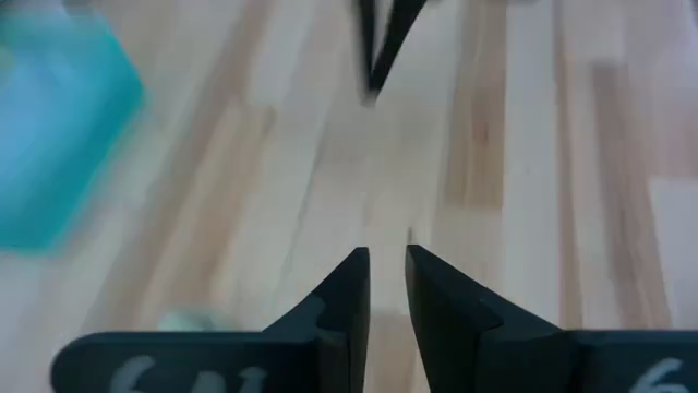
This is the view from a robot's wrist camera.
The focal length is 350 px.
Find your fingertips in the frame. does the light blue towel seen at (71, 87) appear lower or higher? Higher.
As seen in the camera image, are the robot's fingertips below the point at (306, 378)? No.
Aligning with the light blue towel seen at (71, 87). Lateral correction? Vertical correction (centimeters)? Left 23.1cm, then up 4.4cm.
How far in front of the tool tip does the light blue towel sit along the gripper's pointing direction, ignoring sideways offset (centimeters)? 19.0cm.
